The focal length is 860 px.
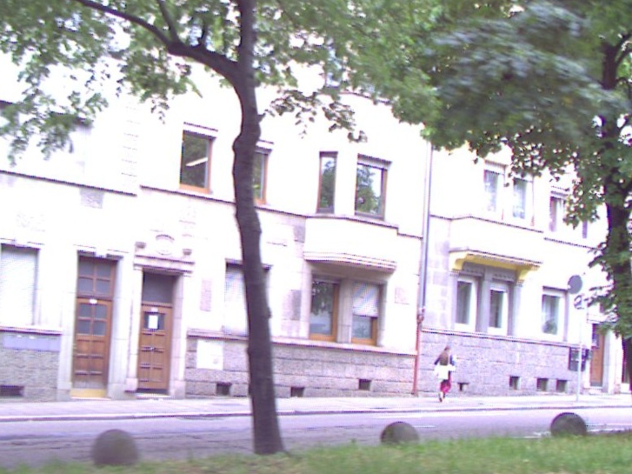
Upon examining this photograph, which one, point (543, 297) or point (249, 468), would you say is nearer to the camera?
point (249, 468)

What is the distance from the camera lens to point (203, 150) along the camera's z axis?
71.8 feet

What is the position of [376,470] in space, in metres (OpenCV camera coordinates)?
(0.55, 2.07, 7.95)

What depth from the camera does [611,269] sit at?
14.7 m

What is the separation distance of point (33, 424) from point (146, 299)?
739cm

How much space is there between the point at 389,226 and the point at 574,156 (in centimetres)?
950

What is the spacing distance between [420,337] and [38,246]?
12094 millimetres

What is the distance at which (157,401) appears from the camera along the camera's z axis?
61.3 ft

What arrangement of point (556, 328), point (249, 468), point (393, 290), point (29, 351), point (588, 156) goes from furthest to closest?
point (556, 328) > point (393, 290) > point (29, 351) > point (588, 156) > point (249, 468)

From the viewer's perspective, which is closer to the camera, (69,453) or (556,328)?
(69,453)

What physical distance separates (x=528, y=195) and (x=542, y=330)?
4.61 meters

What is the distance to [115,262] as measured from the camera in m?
19.6

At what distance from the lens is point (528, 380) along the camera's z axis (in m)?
28.9

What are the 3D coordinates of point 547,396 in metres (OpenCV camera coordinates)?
(6.86, 4.69, 27.19)

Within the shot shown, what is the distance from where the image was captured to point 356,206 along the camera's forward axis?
23924 millimetres

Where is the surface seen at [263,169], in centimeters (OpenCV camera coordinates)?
(-142, -169, 2279)

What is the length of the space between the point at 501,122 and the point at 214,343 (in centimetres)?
1566

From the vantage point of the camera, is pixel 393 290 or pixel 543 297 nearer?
pixel 393 290

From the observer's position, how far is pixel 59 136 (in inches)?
546

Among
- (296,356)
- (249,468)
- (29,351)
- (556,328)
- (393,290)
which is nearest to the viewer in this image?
(249,468)

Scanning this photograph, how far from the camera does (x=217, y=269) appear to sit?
2136 cm

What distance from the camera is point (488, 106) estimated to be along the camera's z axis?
17.2 ft

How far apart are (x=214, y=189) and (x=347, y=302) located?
5194 millimetres
